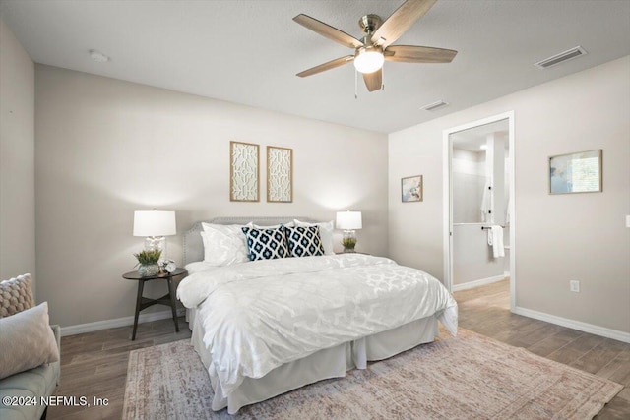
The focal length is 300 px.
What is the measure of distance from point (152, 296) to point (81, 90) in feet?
7.50

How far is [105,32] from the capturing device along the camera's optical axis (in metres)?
2.41

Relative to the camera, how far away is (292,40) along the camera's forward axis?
8.24 ft

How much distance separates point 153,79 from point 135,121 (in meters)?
0.50

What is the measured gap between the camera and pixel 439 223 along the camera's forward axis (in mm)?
4520

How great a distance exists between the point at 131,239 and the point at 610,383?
4.35 meters

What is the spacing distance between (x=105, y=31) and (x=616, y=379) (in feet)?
15.4

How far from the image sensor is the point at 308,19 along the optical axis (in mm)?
1812

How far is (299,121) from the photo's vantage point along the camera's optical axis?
175 inches

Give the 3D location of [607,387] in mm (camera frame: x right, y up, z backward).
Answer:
(2007, -1214, -2031)

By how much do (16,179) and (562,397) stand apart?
171 inches

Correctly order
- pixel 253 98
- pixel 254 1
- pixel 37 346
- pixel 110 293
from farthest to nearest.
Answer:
pixel 253 98 > pixel 110 293 > pixel 254 1 > pixel 37 346

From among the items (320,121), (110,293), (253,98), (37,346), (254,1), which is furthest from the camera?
(320,121)

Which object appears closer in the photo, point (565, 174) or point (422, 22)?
point (422, 22)

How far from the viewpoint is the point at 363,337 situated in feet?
7.34

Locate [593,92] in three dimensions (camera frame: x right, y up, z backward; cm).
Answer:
(280, 118, -298)

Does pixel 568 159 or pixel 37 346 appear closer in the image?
pixel 37 346

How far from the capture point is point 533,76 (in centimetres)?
316

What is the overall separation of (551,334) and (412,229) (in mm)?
2307

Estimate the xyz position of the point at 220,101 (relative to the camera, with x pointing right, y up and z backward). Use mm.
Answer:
(-1217, 1388, -3799)

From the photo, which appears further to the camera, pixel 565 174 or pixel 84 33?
pixel 565 174

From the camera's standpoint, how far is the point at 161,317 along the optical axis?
3.40 meters

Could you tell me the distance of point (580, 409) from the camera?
5.89 feet
